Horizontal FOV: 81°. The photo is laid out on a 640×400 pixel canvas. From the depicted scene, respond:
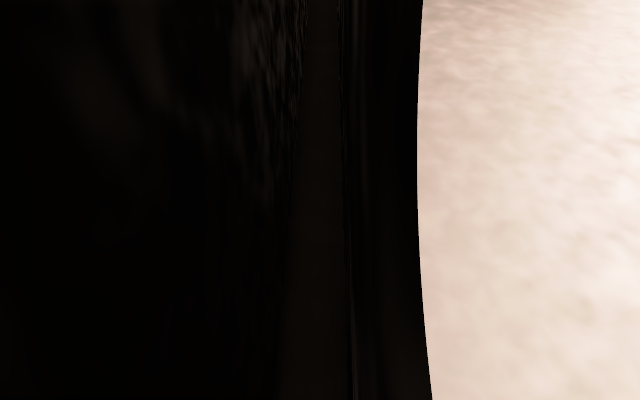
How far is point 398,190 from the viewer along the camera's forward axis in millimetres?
26

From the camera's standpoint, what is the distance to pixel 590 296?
1.475ft

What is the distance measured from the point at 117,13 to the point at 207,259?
5.06 inches

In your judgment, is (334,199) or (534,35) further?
(534,35)

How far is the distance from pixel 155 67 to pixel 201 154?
0.193 ft

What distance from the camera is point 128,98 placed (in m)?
0.14

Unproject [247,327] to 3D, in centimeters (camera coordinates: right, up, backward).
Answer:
(-5.8, -10.2, -29.8)

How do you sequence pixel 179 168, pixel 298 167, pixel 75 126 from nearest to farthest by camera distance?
pixel 75 126 < pixel 179 168 < pixel 298 167

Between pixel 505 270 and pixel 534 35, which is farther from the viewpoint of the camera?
pixel 534 35

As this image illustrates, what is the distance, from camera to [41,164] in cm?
9.5

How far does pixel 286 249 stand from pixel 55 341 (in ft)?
1.38

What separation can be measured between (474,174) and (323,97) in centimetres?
33.3

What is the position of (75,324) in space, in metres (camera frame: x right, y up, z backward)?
(-0.070, -0.035, -0.106)

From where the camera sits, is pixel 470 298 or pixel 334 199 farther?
pixel 334 199

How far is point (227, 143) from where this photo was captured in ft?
0.84

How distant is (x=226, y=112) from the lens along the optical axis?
0.25m

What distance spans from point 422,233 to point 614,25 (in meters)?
0.80

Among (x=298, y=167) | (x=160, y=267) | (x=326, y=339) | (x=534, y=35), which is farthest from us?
(x=534, y=35)

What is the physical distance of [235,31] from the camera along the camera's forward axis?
0.28 meters

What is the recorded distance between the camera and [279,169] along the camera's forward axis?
475 mm

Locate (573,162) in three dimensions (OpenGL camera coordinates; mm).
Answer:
(406, 60, -597)

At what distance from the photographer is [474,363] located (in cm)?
40.7

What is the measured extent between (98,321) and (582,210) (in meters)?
0.61
